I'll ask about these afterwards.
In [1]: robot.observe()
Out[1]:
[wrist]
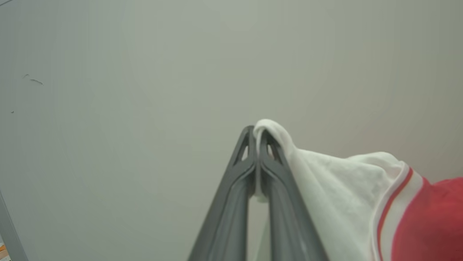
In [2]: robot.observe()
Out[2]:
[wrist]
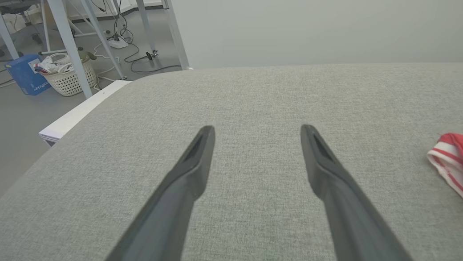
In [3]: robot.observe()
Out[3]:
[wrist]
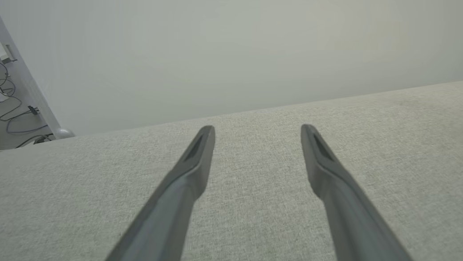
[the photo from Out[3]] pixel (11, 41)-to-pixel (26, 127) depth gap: 68.2 cm.
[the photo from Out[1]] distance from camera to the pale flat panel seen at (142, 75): 31.9 cm.
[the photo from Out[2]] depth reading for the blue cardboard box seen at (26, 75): 127.7 cm.
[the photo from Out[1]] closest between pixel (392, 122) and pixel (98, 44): Pixel (392, 122).
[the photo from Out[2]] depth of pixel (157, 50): 159.1 cm.
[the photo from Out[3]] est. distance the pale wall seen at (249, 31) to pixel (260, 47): 4.3 cm.
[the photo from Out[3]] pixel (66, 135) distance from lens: 58.2 cm.
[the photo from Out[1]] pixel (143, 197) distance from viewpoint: 33.8 cm.
